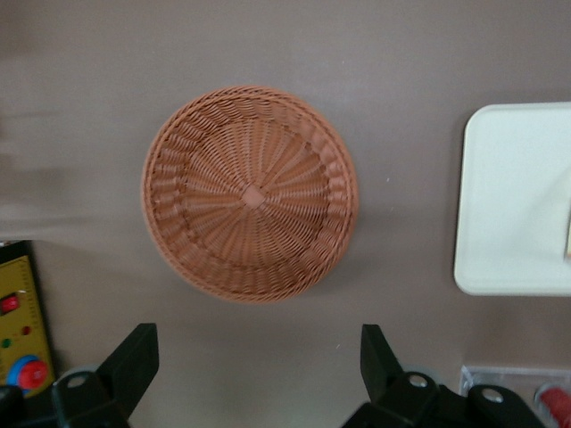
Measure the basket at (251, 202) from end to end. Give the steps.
Actual size ~ 28.6 cm
Edges: (249, 86), (249, 301)
Apparent size = 301 - 86 = 215 px
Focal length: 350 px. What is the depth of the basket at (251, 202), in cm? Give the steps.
Depth = focal length * actual size / apparent size = 350 * 28.6 / 215 = 46.6 cm
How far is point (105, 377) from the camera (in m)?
0.11
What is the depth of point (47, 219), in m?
0.56
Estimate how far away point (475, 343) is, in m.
0.53
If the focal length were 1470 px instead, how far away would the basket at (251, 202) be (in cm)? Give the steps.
Depth = focal length * actual size / apparent size = 1470 * 28.6 / 215 = 195.5 cm
